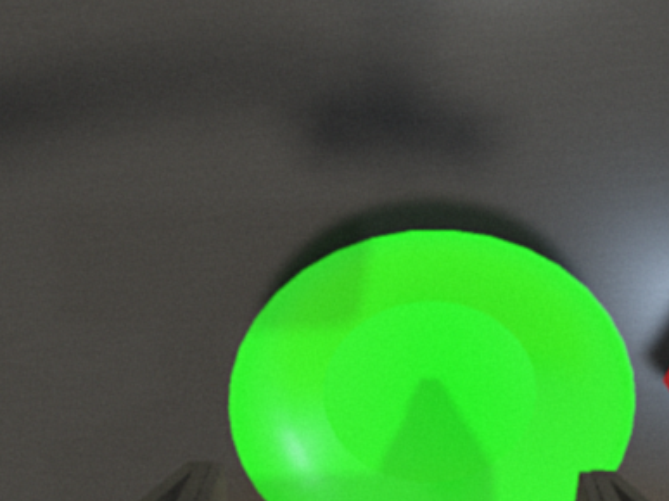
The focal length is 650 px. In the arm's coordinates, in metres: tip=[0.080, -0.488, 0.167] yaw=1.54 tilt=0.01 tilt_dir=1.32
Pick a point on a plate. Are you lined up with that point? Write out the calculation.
Plate: at (429, 399)
Going straight down, the gripper lands at: (400, 256)
Gap right in the image ≈ 0.013 m
Gap up in the image ≈ -0.065 m
Image right, in the arm's axes = (cos(yaw), sin(yaw)) = (cos(1.54), sin(1.54)) = (0.031, 1.000)
Image up, in the arm's axes = (-sin(yaw), cos(yaw)) = (-1.000, 0.031)
Move = gap right × image right + gap up × image up = 0.013 × (0.031, 1.000) + (-0.065) × (-1.000, 0.031) = (0.065, 0.011) m
Goal = tip + move = (0.080, -0.488) + (0.065, 0.011) = (0.145, -0.477) m
Distance to move = √(0.065² + 0.011²) = 0.066 m
Lined up (within 0.02 m)? 0.066 ≥ 0.02, so no
